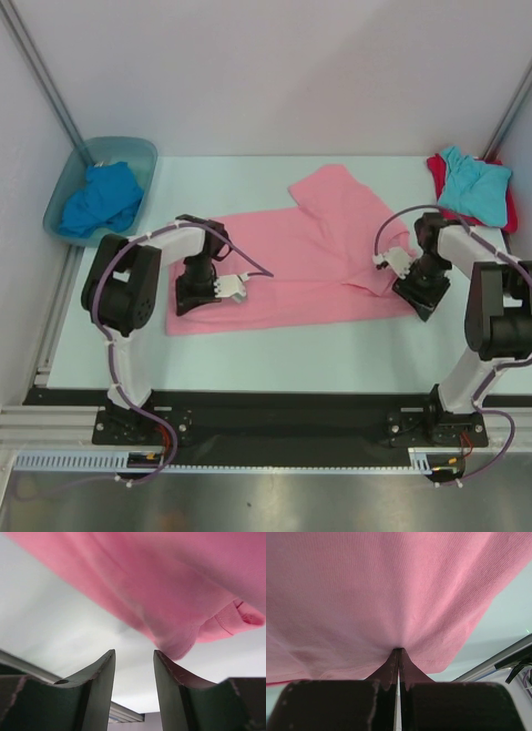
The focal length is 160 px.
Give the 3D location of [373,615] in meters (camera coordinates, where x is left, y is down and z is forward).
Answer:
(0.016, -0.010, 0.095)

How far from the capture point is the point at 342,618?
9.2 centimetres

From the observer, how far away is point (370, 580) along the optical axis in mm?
73

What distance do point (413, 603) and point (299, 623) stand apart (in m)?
0.064

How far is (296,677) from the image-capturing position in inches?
5.48

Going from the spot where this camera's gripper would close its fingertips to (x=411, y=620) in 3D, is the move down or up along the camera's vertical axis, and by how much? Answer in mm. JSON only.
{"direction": "up", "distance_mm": 26}

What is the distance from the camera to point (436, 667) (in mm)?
183

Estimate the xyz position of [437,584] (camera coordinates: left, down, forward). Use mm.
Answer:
(-19, -25, 84)

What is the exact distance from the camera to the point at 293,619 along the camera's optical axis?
0.085 m

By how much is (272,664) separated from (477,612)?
0.147 m

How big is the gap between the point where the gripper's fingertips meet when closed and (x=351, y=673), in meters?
0.052

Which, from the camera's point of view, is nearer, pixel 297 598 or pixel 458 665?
pixel 297 598

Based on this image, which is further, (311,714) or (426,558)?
(426,558)

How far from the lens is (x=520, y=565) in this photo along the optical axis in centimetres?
7.5

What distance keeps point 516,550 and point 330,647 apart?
0.392 ft

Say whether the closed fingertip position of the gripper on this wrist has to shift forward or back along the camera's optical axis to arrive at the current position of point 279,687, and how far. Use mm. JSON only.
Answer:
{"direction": "forward", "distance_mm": 21}

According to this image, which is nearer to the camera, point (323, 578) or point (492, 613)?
point (323, 578)

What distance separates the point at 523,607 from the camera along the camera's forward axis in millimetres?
135

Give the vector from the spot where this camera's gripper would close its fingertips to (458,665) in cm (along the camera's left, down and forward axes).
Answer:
(-9.8, 3.7, 12.0)

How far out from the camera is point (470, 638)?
0.171 metres

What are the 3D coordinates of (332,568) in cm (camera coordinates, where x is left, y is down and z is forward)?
(2.7, -2.6, 6.5)

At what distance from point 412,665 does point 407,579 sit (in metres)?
0.053

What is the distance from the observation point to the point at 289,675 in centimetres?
13.4

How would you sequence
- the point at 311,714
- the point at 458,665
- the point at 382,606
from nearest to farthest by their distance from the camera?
1. the point at 311,714
2. the point at 382,606
3. the point at 458,665

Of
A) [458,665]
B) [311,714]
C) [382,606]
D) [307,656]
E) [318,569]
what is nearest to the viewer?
[311,714]

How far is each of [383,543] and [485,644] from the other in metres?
0.185

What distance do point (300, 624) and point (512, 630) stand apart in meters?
0.202
